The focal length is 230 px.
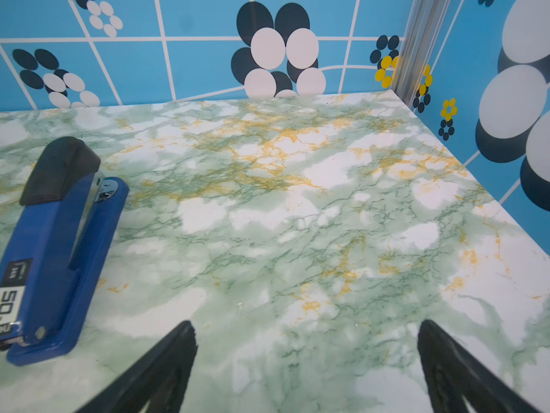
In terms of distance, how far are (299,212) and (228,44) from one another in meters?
0.295

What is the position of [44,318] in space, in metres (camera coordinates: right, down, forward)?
(-0.134, 0.061, 0.154)

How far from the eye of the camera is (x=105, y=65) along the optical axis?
370mm

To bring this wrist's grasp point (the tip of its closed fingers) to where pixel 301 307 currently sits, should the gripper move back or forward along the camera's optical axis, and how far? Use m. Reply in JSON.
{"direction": "forward", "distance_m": 0.076}

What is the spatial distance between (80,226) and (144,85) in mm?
286

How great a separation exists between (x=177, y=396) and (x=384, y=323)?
0.136 meters

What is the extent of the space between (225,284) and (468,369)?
0.155 m

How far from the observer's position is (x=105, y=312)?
0.177 meters

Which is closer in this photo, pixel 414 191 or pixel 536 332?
pixel 536 332

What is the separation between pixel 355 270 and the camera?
186mm

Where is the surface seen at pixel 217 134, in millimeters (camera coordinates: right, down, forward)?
(-74, -91, 317)

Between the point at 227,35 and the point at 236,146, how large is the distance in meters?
0.184

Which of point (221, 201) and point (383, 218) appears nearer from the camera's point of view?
point (383, 218)

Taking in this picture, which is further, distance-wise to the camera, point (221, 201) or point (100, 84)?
point (100, 84)

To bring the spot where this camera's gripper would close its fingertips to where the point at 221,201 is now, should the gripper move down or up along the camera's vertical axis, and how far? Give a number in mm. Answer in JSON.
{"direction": "up", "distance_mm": 53}

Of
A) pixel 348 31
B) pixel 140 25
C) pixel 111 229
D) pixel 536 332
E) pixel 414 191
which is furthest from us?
pixel 348 31

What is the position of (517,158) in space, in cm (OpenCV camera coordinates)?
(29.9, -5.5, 25.0)

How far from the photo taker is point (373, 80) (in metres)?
0.419

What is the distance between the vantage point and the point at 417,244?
0.198 meters

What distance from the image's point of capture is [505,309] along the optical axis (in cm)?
15.9

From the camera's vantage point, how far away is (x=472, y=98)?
30.1 cm

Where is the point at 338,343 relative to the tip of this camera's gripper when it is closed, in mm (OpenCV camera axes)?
(34, 39, 59)

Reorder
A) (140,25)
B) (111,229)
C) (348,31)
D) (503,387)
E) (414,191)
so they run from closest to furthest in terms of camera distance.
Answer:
(503,387) → (111,229) → (414,191) → (140,25) → (348,31)

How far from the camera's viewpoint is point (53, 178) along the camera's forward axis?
185 mm

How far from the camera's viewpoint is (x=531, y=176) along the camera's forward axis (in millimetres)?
237

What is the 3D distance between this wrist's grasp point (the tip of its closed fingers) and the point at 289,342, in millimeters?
73

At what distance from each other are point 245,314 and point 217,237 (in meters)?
0.069
